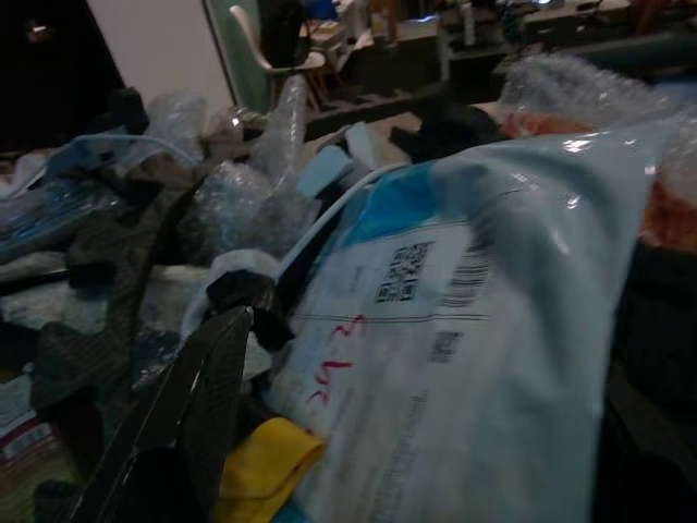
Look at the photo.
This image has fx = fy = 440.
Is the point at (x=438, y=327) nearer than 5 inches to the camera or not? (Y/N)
Y.

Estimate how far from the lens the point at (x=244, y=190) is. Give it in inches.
9.3

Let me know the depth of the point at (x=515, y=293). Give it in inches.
3.4

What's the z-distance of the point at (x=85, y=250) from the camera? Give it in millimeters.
196

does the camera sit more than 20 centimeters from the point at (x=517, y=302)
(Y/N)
N.

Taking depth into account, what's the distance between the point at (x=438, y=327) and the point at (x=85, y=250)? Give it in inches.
6.7

